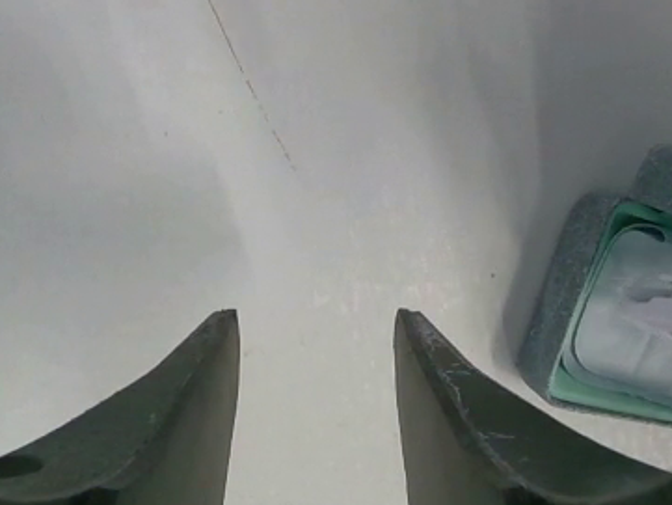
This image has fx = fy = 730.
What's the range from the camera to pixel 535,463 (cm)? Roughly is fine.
Approx. 7 centimeters

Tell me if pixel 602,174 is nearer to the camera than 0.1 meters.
No

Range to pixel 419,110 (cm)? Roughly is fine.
Approx. 19 centimeters

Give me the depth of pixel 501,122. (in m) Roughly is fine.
Approx. 0.20 meters

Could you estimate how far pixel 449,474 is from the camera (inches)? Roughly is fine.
Approx. 3 inches

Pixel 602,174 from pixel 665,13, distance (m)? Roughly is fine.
Approx. 0.05 meters

